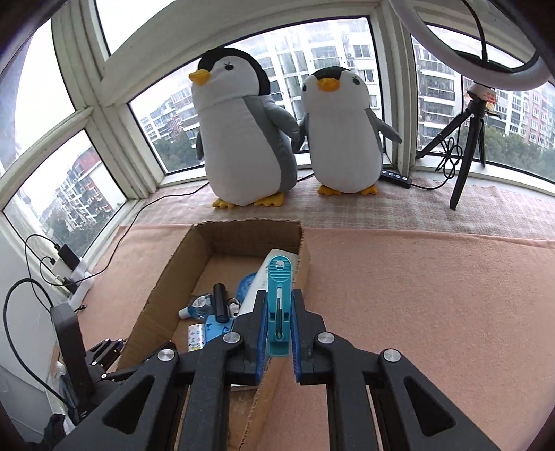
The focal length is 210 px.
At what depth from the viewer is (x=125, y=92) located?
0.350 metres

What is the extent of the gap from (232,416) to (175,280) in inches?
7.30

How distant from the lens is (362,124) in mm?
260

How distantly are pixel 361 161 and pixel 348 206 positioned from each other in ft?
0.252

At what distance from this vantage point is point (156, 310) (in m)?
0.230

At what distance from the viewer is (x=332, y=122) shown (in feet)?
0.891

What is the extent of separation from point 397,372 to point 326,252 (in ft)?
0.766

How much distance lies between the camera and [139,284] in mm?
336

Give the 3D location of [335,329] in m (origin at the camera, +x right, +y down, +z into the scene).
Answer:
(0.061, 0.095, 0.211)

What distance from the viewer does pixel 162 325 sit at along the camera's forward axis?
0.235 m

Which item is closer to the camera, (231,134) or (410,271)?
(410,271)

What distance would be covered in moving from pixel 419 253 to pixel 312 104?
25.8 centimetres

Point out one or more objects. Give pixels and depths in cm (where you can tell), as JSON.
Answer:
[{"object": "teal plastic clothes peg", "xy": [279, 298], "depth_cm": 10.7}, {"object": "tripod", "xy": [473, 138]}, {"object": "cardboard box", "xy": [163, 284], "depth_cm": 24.4}, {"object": "cable remote", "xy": [395, 179]}]

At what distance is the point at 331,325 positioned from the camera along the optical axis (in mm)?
216

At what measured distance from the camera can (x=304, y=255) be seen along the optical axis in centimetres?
22.2

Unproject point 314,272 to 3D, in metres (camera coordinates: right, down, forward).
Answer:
(0.045, 0.041, 0.267)

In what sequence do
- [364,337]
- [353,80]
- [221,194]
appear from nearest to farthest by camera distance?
1. [364,337]
2. [353,80]
3. [221,194]

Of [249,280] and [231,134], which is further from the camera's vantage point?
[231,134]
